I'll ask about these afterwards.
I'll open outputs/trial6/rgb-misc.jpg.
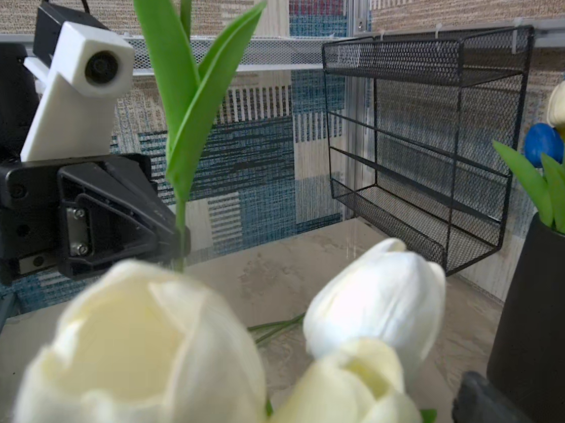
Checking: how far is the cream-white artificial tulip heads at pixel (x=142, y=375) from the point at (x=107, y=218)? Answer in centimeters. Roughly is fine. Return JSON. {"value_cm": 19}
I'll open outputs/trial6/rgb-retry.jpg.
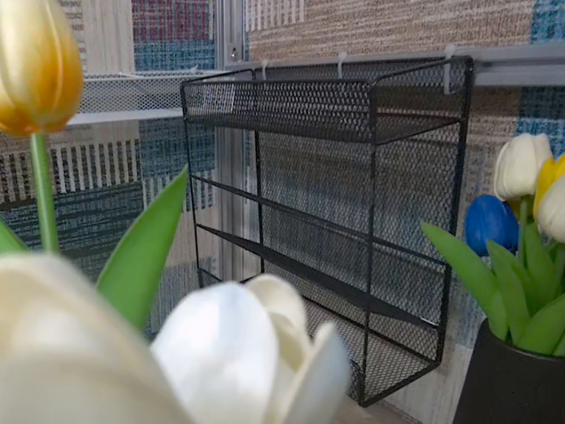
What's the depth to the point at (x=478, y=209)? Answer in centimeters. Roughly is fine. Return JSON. {"value_cm": 40}
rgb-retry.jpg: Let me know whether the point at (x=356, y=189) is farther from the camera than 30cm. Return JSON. {"value": true}
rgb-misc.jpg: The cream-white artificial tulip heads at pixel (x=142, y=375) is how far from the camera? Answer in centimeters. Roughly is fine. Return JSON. {"value_cm": 5}
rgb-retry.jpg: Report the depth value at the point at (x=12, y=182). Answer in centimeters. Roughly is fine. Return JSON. {"value_cm": 62}
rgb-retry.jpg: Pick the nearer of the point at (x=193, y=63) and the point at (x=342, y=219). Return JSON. {"value": "point at (x=342, y=219)"}
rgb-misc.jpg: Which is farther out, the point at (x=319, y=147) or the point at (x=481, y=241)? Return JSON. {"value": "point at (x=319, y=147)"}
